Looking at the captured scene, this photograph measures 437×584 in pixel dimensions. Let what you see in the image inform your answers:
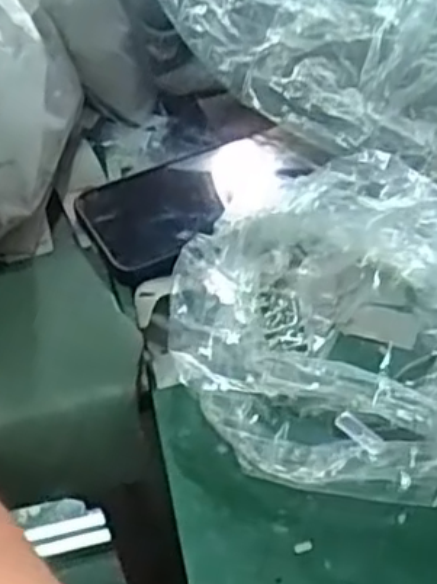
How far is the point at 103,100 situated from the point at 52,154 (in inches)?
3.58

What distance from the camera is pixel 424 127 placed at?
1.607 ft

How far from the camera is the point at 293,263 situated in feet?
1.373

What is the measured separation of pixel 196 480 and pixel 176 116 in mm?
262

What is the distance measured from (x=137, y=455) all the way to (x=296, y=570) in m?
0.089

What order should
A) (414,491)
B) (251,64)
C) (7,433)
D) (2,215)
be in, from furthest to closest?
(251,64), (2,215), (7,433), (414,491)

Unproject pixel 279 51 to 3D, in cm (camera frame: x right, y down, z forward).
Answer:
(3.7, -14.6, 50.3)

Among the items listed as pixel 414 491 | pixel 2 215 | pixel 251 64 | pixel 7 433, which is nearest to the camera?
pixel 414 491

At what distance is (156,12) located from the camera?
0.518m

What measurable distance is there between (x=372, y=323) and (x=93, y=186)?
7.39 inches

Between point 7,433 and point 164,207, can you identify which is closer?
point 7,433

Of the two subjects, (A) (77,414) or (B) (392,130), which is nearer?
(A) (77,414)

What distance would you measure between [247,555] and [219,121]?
276 mm

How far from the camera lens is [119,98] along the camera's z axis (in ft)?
1.745

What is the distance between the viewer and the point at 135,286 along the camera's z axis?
1.362ft

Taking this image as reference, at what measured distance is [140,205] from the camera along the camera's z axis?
461mm

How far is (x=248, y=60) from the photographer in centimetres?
50.2

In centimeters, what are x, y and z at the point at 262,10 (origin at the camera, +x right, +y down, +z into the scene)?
(2.8, -18.0, 53.3)

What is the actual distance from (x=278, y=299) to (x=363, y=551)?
128 millimetres

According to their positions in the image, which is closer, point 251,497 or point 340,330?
point 251,497

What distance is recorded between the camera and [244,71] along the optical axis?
1.655ft

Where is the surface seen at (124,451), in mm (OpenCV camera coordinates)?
(-42, 70, 371)

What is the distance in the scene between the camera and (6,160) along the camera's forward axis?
435mm
